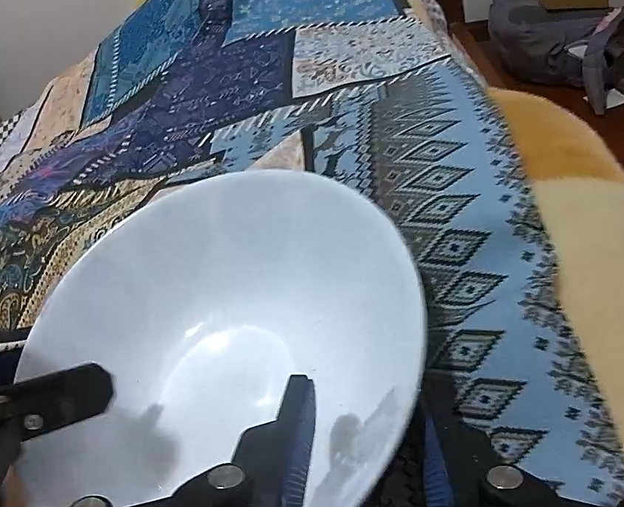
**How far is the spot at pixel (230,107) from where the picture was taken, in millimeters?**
357 mm

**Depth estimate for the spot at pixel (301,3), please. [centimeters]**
47.2 cm

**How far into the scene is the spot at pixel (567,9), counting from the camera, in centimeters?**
95.7 cm

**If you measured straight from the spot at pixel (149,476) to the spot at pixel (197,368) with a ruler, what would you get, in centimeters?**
4.5 cm

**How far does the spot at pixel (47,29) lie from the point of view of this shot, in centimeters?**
124.7 cm

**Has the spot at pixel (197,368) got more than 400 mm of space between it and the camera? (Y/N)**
N

